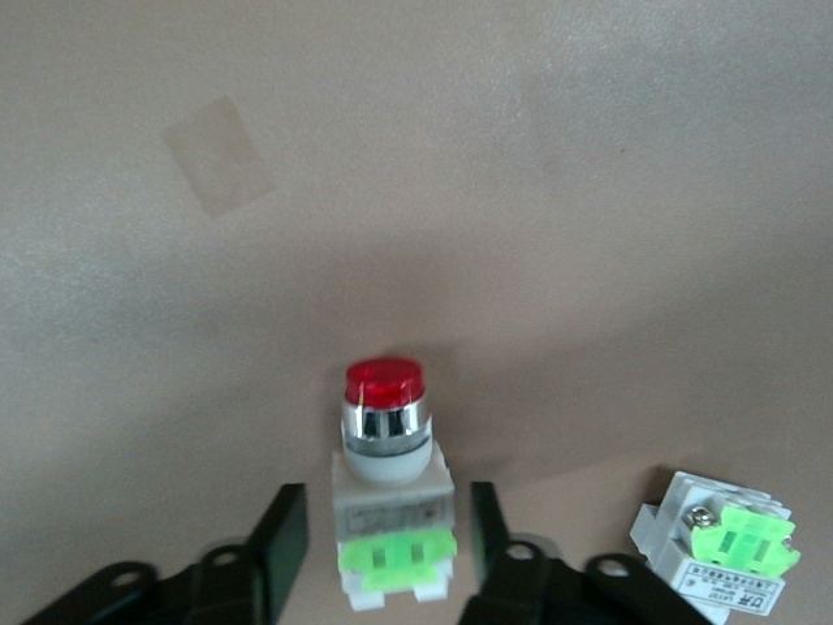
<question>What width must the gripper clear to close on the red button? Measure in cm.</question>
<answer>2.3 centimeters.</answer>
